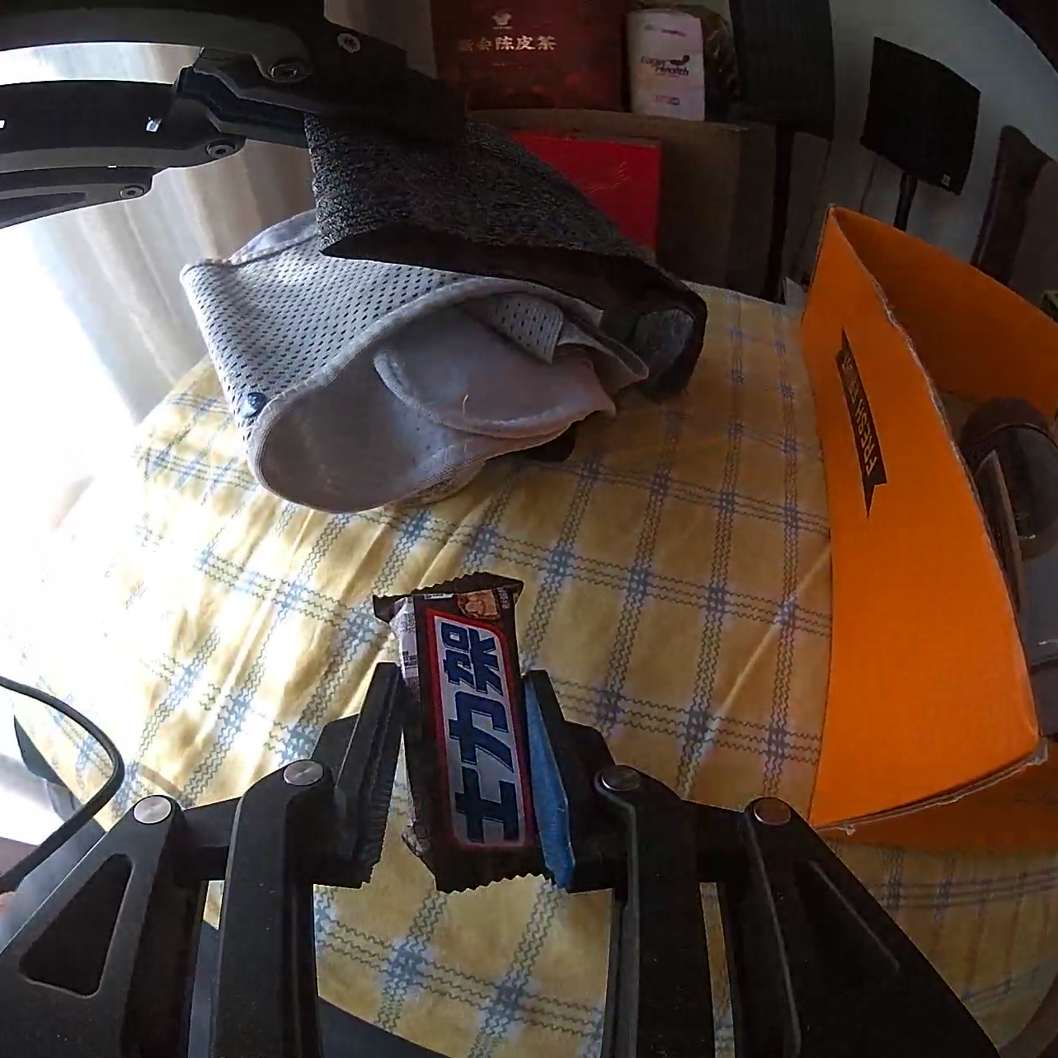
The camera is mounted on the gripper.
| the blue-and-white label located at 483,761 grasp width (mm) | 15 |
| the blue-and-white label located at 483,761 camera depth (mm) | 98 |
